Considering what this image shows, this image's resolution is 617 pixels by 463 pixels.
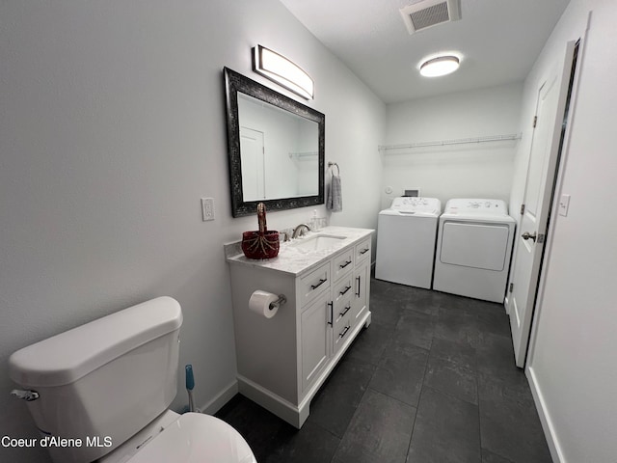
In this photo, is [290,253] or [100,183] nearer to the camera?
[100,183]

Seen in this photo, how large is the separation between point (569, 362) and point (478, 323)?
1266mm

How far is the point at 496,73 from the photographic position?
2.62m

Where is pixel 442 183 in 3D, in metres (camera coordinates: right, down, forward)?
(1.83, -0.65, 3.36)

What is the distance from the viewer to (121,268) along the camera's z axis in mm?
972

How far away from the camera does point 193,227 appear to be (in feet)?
3.96

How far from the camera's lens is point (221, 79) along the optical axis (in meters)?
1.26

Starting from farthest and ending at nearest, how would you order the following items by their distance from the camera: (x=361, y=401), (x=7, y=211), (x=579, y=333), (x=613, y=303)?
(x=361, y=401) > (x=579, y=333) > (x=613, y=303) > (x=7, y=211)

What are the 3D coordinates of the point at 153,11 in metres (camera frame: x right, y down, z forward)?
(-0.62, -0.89, 0.99)

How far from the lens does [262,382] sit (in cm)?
142

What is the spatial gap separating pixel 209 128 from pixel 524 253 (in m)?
2.33

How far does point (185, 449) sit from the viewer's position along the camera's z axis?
76 centimetres

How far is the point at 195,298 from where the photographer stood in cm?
125

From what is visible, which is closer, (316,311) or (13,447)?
(13,447)

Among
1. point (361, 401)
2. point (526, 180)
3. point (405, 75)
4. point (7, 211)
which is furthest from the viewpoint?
point (405, 75)

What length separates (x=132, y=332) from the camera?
2.62 ft

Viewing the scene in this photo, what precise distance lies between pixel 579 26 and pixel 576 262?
1305mm

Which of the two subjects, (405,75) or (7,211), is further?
(405,75)

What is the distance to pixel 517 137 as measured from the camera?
2820mm

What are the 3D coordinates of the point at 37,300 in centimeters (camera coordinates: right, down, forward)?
(-86, 22, 77)

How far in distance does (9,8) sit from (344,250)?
1605mm

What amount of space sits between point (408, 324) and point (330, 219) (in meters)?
1.20

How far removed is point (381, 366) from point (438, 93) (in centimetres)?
328
